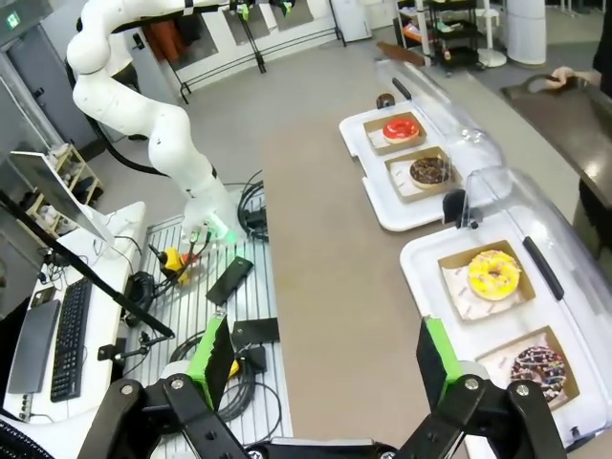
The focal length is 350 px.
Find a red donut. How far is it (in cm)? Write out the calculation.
Position in the image: (400, 129)
Opposite edges: (383, 131), (418, 131)
Size in the image = 418 - 383 = 35 px
Actual size ~ 9.0 cm
Depth = focal length * actual size / size in the image = 350 * 9.0 / 35 = 90.0 cm
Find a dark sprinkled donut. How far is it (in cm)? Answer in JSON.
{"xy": [538, 363], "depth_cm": 40.6}
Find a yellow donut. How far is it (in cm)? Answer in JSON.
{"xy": [493, 273], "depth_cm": 53.5}
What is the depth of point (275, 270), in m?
0.724
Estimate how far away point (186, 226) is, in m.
1.008
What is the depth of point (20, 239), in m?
2.172
